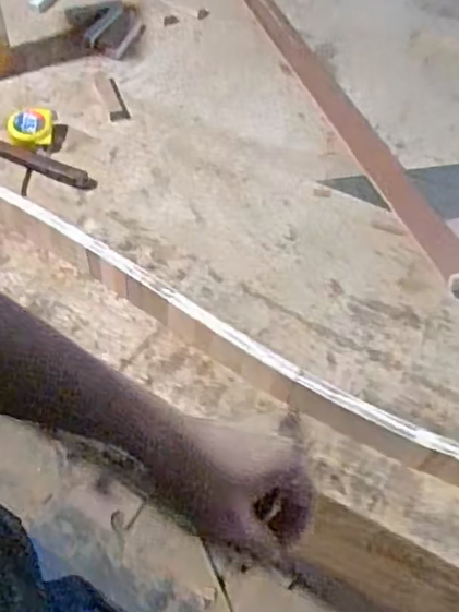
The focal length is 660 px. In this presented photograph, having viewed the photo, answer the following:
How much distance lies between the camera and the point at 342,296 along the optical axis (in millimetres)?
883

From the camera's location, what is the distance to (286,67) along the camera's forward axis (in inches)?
46.43

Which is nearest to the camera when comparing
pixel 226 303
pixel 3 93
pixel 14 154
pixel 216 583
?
pixel 226 303

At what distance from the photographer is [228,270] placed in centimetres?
88.6

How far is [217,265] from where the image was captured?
0.89 metres

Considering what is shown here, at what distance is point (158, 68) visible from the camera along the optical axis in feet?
3.72

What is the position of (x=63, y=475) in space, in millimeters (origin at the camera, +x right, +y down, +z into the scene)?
(-386, 392, 1524)

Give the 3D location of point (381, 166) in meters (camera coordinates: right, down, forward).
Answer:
(0.234, -0.217, 1.028)

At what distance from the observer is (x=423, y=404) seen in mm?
797

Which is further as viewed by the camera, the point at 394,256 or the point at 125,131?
the point at 125,131

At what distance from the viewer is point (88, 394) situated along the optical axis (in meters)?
0.45

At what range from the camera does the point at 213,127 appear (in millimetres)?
1054

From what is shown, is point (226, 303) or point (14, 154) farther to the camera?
point (14, 154)

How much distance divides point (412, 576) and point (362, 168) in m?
0.57

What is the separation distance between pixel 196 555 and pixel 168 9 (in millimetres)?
1131

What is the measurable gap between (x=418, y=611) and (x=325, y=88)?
0.82 meters

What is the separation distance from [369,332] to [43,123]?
0.58 metres

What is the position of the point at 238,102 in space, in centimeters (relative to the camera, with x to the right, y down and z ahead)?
(1.4, -34.1, 109.1)

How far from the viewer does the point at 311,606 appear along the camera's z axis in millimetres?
1407

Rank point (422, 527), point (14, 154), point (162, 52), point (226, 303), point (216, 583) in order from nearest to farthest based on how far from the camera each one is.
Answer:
point (422, 527), point (226, 303), point (14, 154), point (162, 52), point (216, 583)

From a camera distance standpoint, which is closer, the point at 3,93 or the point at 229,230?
the point at 229,230

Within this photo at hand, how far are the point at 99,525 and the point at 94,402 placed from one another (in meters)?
1.12

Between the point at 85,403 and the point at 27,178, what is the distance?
60.0 cm
